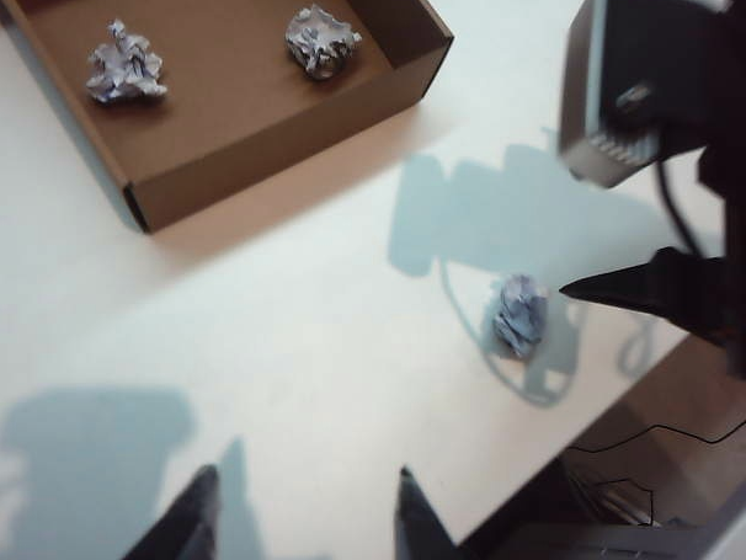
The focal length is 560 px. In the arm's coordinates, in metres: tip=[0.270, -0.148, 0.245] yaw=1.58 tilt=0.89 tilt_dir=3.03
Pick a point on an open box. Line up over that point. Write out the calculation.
Open box: pixel (267, 154)
Where the gripper would land: (281, 485)
Gap right in the picture ≈ -0.021 m
Gap up in the picture ≈ 0.176 m
Picture right, in the arm's axes = (cos(yaw), sin(yaw)) = (cos(1.58), sin(1.58)) = (-0.009, 1.000)
Picture up, in the arm's axes = (-sin(yaw), cos(yaw)) = (-1.000, -0.009)
Move = gap right · picture right + gap up · picture up = -0.021 · (-0.009, 1.000) + 0.176 · (-1.000, -0.009) = (-0.176, -0.023) m
Target = tip + move = (0.270, -0.148) + (-0.176, -0.023) = (0.094, -0.171) m
Distance to move = √((-0.176)² + (-0.023)²) = 0.177 m
Lined up before the move (within 0.02 m)? 0.177 ≥ 0.02, so no
